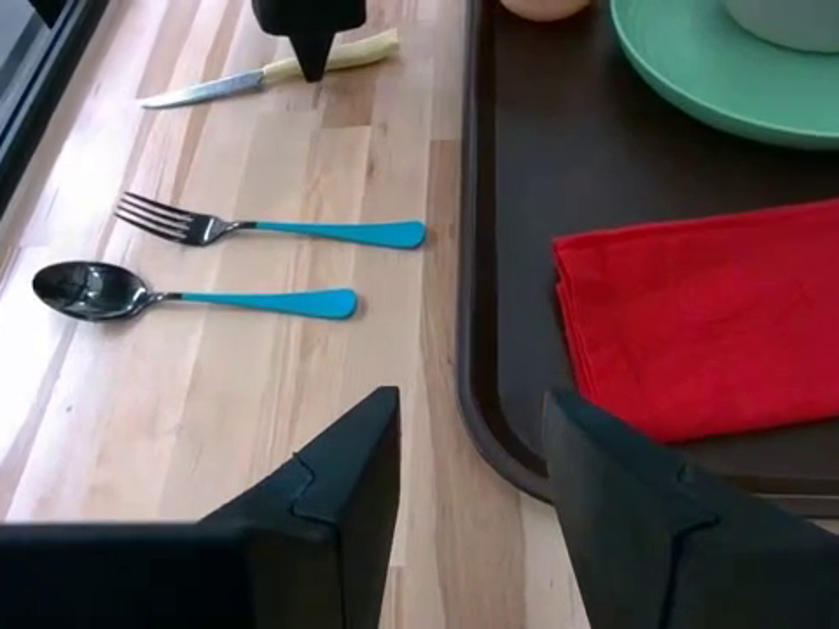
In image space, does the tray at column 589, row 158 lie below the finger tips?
no
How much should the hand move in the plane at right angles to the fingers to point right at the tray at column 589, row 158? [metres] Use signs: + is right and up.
+0.093, +0.029
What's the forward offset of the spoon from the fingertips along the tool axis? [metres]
0.233
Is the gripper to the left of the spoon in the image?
no
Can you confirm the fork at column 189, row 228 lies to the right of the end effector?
no
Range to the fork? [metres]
0.378
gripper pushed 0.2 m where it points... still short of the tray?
yes
